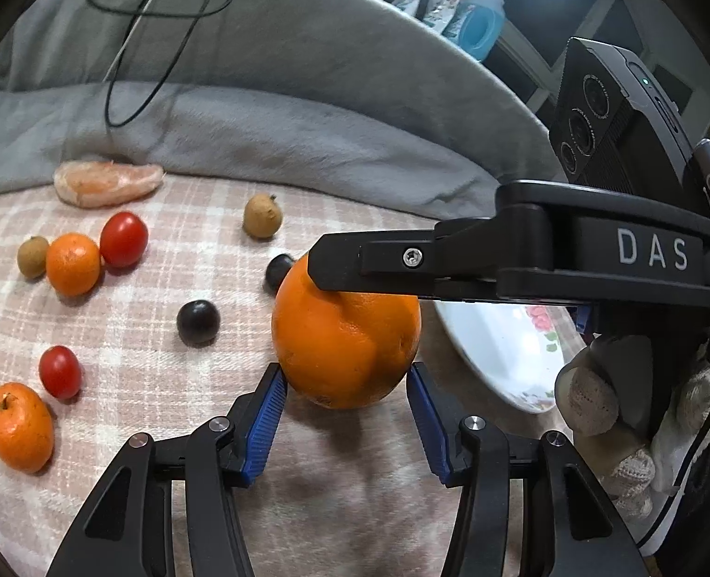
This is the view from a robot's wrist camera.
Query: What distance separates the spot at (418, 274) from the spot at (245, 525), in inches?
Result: About 4.8in.
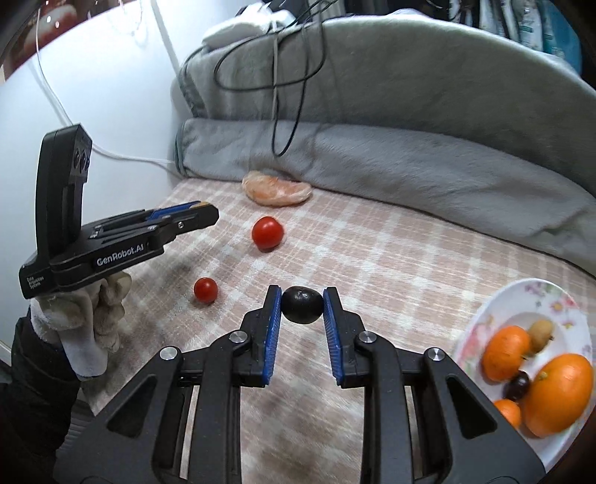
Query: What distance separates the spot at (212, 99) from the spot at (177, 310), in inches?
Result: About 13.0in.
